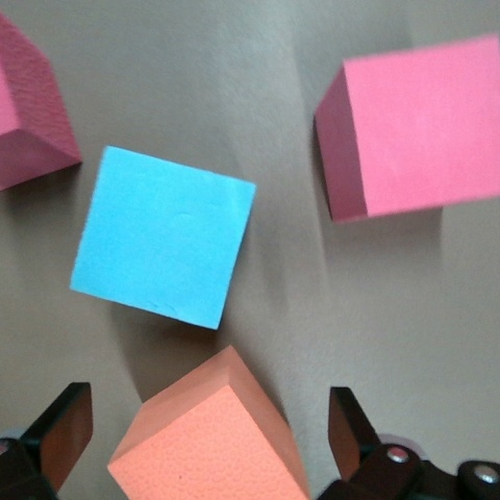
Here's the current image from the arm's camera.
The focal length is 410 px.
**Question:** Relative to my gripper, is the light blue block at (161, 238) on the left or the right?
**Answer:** The lateral correction needed for the light blue block at (161, 238) is to the left.

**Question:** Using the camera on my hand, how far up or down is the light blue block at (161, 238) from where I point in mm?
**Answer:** Seen from the wrist camera, the light blue block at (161, 238) sits off the gripper axis vertically, at 69 mm up.

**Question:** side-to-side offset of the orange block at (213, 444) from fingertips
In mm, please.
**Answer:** The lateral offset of the orange block at (213, 444) from the gripper fingertips is 1 mm to the right.

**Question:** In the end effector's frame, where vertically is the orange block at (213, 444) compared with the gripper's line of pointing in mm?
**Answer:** In the end effector frame, the vertical misalignment between the approach axis and the orange block at (213, 444) is 12 mm down.

